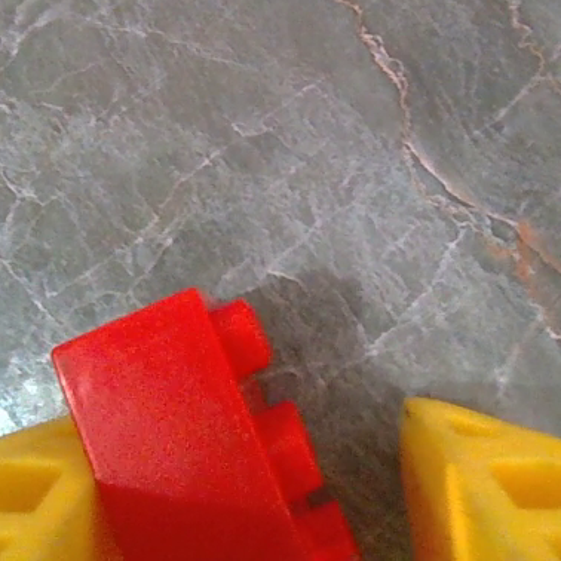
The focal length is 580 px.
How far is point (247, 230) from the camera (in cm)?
10.3
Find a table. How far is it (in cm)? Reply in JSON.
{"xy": [386, 80], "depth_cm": 10.8}
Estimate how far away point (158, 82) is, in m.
0.11
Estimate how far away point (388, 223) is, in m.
0.10
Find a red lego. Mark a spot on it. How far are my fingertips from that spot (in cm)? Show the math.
Where the fingertips would meet: pixel (275, 427), depth ≈ 9.3 cm
Red lego: pixel (180, 422), depth ≈ 6.9 cm
Forward = object depth − fingertip depth = 6.9 − 9.3 = -2.4 cm
Right of the fingertips ≈ -1.2 cm
Down from the fingertips ≈ -1.0 cm
Distance = √(forward² + right² + down²) = √((-2.4)² + (-1.2)² + (-1.0)²) = 2.9 cm
